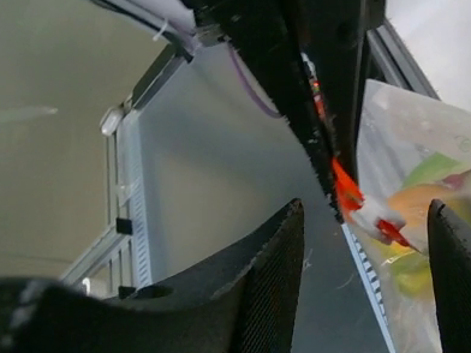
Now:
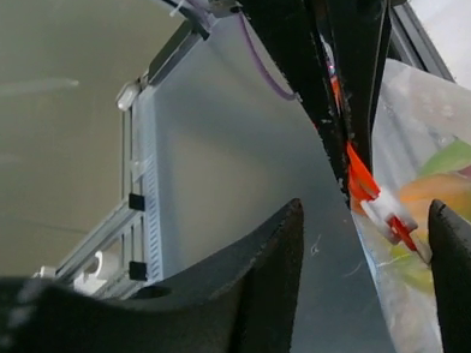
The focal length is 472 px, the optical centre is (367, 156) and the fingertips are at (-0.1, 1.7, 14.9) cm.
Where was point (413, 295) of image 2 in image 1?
[406, 303]
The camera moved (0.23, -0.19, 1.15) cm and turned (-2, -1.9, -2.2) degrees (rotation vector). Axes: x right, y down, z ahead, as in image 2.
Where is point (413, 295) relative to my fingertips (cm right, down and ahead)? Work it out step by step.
Same point in image 1: (406, 303)
Lens distortion: small
With the camera's turn undone = (406, 303) rotated by (2, 1.9, 2.2) degrees = (416, 287)
Parallax in y = 287 − 295 = -8 px, too small to triangulate
Depth by eye ≈ 28.4 cm
Right of the camera = (x − centre x) × depth / focal length = (413 − 367) × 28.4 / 472 = 2.8 cm
Down from the camera = (y − centre y) × depth / focal length = (295 − 156) × 28.4 / 472 = 8.4 cm
Offset = (right, down, depth) − fingertips = (2.8, 8.4, 28.4) − (-0.1, 1.7, 14.9) = (2.9, 6.7, 13.5) cm
If I closed now, would that point be between the fingertips? no
